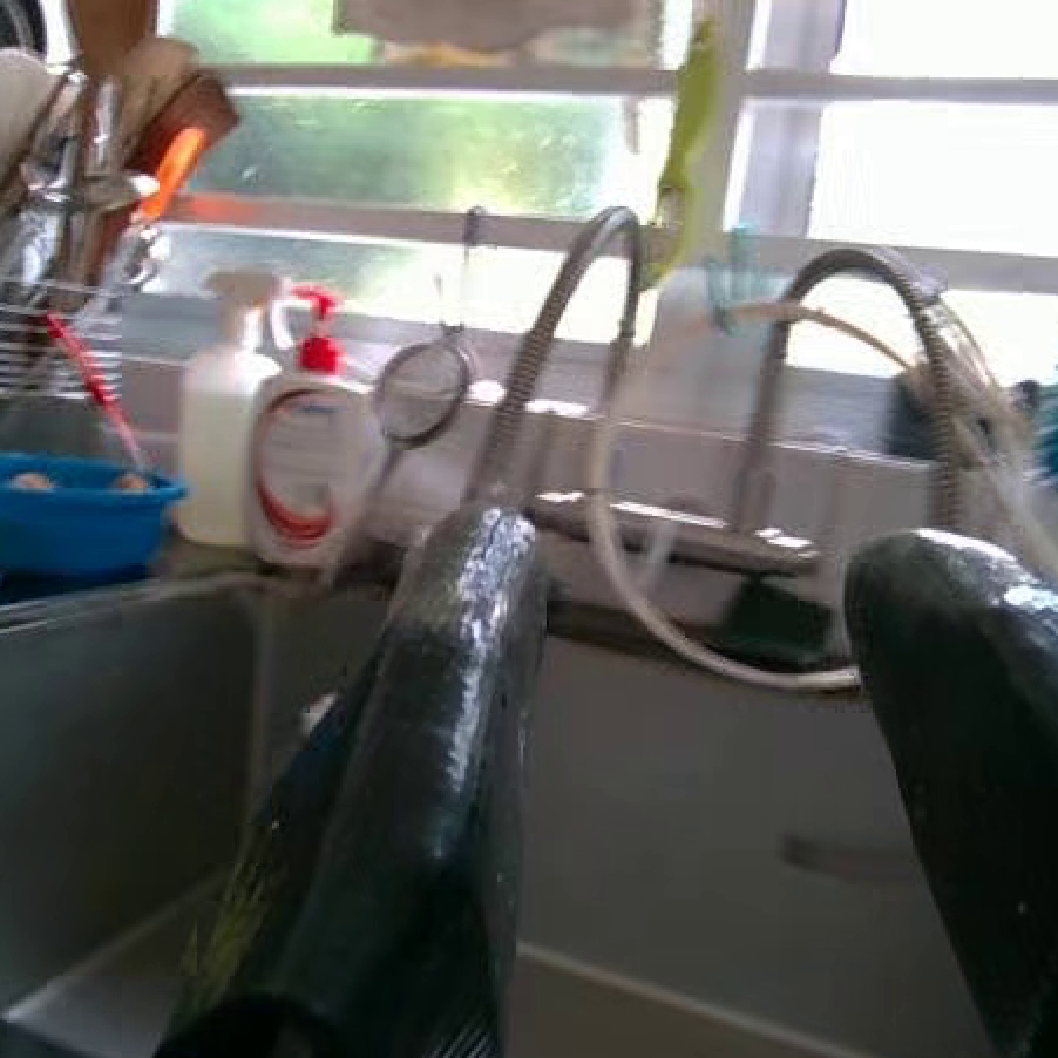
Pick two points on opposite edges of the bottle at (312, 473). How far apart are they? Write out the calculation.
Real size ≈ 15.7 cm
Endpoints: (297, 567), (335, 340)
Apparent size = √((335 − 297)² + (567 − 340)²) = 230 px
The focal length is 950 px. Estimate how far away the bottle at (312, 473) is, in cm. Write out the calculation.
Depth = focal length × real size / apparent size = 950 × 15.7 / 230 = 64.8 cm
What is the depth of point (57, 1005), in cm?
51.5
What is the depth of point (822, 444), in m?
0.620
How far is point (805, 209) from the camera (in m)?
0.659
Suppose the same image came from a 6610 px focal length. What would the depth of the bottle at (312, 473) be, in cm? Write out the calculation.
Depth = focal length × real size / apparent size = 6610 × 15.7 / 230 = 451.2 cm
